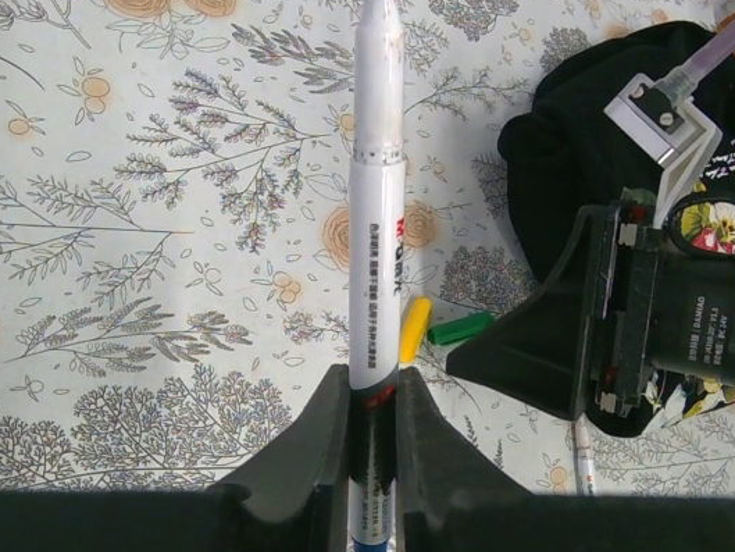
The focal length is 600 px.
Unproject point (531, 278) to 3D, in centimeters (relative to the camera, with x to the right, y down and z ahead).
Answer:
(10.9, 0.2, 39.5)

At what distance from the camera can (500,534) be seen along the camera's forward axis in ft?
0.104

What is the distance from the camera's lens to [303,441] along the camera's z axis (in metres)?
0.094

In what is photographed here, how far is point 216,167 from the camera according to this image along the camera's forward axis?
0.330 meters

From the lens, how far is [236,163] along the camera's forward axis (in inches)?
13.19

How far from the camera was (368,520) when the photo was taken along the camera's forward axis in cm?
12.0

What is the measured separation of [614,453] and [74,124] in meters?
0.381

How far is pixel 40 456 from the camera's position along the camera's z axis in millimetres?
273

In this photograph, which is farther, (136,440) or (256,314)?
(256,314)

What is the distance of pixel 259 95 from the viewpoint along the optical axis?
0.348m

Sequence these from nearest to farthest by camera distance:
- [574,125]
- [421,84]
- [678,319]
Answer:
[678,319]
[574,125]
[421,84]

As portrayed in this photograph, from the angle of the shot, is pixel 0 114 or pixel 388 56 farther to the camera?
pixel 0 114

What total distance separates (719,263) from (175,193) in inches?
10.49

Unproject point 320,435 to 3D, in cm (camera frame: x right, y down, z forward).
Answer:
(-0.8, 2.6, 9.6)

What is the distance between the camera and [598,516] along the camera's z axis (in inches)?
1.27

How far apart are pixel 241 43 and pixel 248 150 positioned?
2.56 inches

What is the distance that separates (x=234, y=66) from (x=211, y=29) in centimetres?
2.4

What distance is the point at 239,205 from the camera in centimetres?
33.1

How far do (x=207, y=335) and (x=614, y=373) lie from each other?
202 mm

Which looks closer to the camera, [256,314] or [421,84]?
[256,314]

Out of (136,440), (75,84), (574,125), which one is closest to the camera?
(136,440)

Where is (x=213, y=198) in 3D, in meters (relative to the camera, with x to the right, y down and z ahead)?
(-0.083, -0.042, 0.326)

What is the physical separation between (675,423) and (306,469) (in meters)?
0.392
